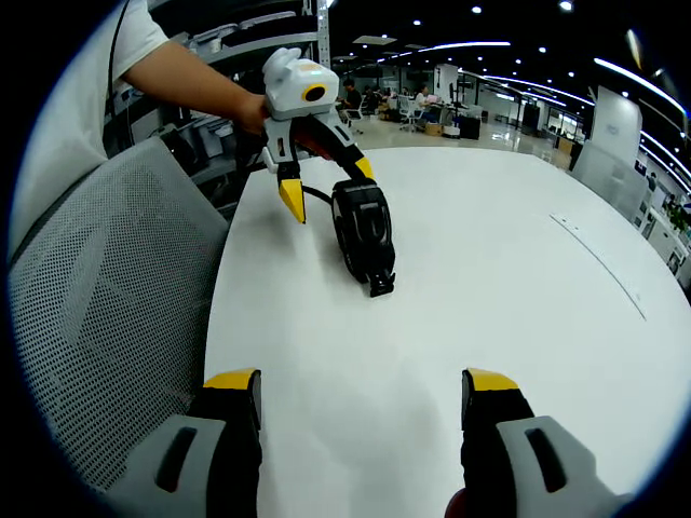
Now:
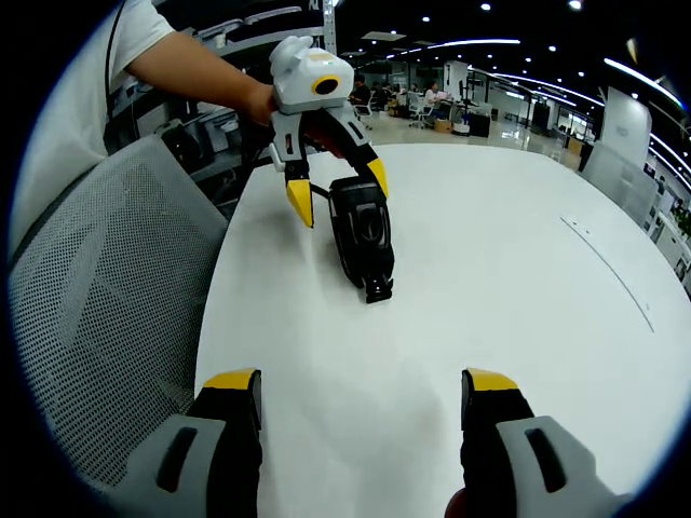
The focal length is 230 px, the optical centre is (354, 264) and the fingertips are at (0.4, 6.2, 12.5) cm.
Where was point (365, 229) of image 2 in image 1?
[369, 226]
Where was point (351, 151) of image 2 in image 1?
[339, 152]
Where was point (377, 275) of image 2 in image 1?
[379, 270]
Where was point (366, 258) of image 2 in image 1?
[369, 254]
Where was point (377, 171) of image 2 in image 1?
[365, 169]
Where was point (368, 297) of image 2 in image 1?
[372, 291]
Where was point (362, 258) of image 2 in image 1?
[365, 255]
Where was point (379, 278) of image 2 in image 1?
[381, 273]
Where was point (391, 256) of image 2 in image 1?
[392, 252]
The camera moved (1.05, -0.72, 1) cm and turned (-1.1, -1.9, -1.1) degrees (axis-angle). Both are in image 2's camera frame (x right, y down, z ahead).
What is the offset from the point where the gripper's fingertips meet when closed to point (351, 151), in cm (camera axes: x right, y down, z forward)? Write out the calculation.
Same point in image 1: (339, 152)
Lens distortion: small
With the camera's turn undone = (339, 152) rotated by (1.1, 1.9, 1.1) degrees = (349, 146)
Parallax in y = 146 - 151 = -5 px, too small to triangulate
Depth by eye: about 22.6 cm
Right of the camera: about -0.4 cm
Down from the camera: about -12.1 cm
Offset = (right, down, depth) - fingertips = (-0.4, -12.1, 22.6) - (0.4, 6.2, 12.5) = (-0.8, -18.3, 10.1) cm
Is that point where the fingertips would close? no
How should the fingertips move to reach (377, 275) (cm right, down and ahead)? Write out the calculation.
Same point in image 1: (379, 270)
Lens distortion: small
With the camera's turn undone = (379, 270) rotated by (1.1, 1.9, 1.1) degrees = (387, 266)
Parallax in x = 387 - 377 = 10 px
Pixels from centre = 387 - 354 = 33 px
Depth = (focal length * move right - pixels from centre * move ahead) / parallax = (230 * 1.05 - 33 * 1) / 10 = (241.5 - 33) / 10 = 208.5 / 10 = 20.9 cm
Right of the camera = (x - centre x) * depth / focal length = (377 - 354) * 20.9 / 230 = 2.1 cm
Down from the camera = (y - centre y) * depth / focal length = (275 - 264) * 20.9 / 230 = 1.0 cm
Offset = (right, down, depth) - fingertips = (2.1, 1.0, 20.9) - (0.4, 6.2, 12.5) = (1.7, -5.2, 8.4) cm
Is that point where the fingertips would close? no
